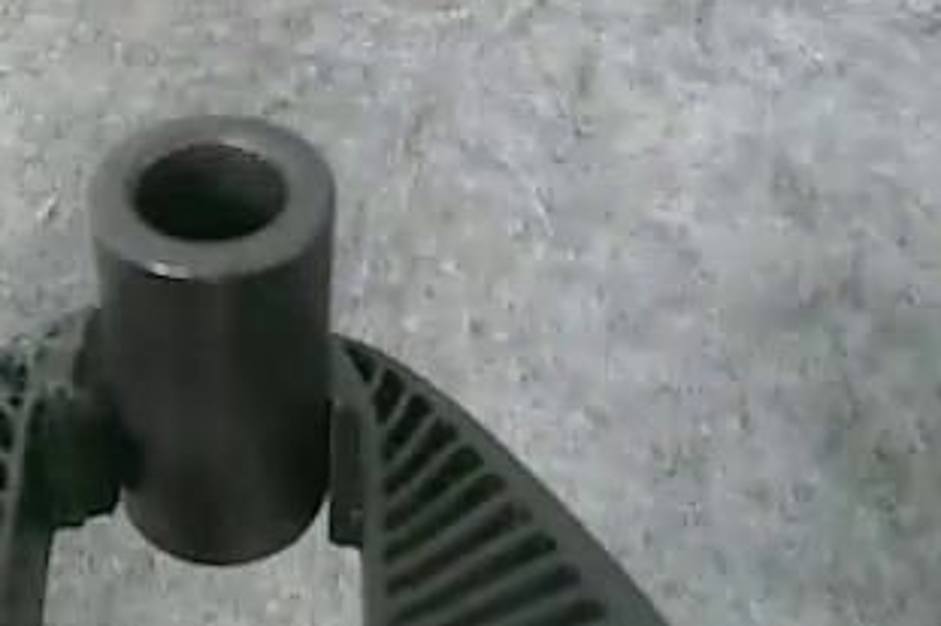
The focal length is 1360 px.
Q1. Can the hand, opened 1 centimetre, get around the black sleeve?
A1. No.

